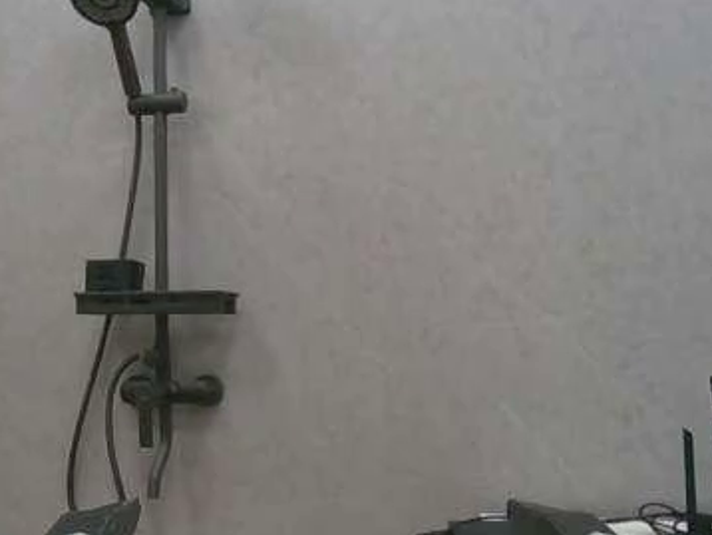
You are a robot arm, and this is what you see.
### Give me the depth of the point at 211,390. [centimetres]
About 139.2 cm

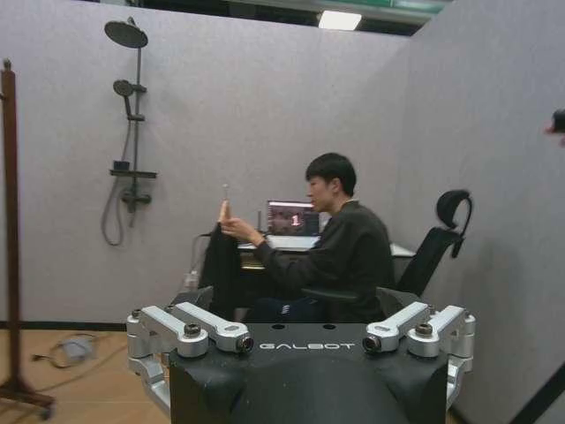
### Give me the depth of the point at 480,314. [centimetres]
About 152.8 cm

